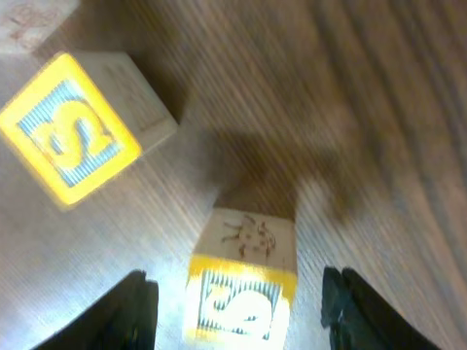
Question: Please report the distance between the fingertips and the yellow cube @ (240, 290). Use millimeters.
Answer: 11 mm.

